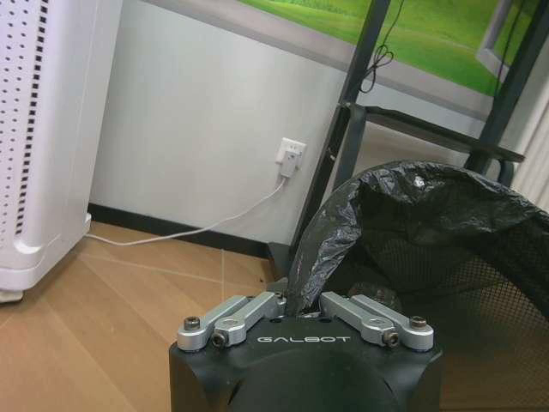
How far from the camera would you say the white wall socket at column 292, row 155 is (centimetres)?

about 111.1 cm

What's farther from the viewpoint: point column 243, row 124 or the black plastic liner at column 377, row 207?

point column 243, row 124

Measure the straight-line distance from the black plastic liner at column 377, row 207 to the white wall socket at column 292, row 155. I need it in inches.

about 35.9 in

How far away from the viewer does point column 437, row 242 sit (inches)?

about 9.6 in

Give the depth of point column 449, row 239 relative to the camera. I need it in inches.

about 9.4 in

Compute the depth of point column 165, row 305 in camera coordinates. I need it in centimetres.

about 79.7 cm

